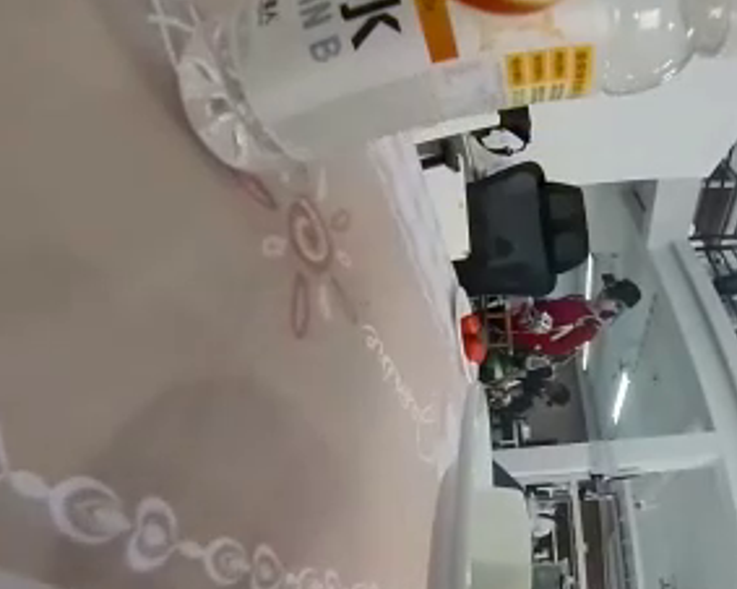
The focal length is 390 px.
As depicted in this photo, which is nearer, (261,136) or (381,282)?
(261,136)

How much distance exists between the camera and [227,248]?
14.8 cm

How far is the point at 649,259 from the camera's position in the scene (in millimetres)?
3623

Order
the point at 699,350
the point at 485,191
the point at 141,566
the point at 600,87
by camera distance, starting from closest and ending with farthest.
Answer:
the point at 141,566, the point at 600,87, the point at 485,191, the point at 699,350

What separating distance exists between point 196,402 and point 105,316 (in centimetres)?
3.6

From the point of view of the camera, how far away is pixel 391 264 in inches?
13.03

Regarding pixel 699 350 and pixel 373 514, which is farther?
pixel 699 350

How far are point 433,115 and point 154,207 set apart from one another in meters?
0.091

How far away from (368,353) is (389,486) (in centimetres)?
8.7

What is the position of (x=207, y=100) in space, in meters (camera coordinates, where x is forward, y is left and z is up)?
(0.142, 0.057, 0.070)

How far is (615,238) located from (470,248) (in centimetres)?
434.1

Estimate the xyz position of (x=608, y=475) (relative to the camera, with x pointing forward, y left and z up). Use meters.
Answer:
(2.311, -1.750, -1.241)

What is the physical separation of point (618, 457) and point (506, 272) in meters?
1.992

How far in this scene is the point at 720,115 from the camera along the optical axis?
60.83 inches

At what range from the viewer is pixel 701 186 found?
314.4 cm

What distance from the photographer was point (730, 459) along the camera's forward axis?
193.1 centimetres

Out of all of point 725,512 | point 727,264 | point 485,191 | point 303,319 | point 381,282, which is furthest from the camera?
point 727,264

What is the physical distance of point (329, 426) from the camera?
7.21 inches

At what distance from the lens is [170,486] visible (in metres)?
0.096

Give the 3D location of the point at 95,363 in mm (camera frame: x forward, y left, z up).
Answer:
(89, 66, -12)

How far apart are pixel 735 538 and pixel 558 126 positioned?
9.418ft

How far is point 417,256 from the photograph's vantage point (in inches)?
16.44

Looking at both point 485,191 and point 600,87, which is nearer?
point 600,87
